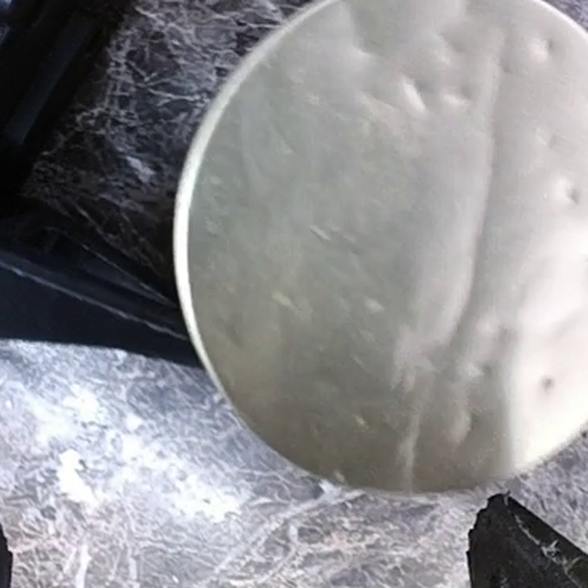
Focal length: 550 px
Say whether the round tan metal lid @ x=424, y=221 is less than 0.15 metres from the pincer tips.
yes

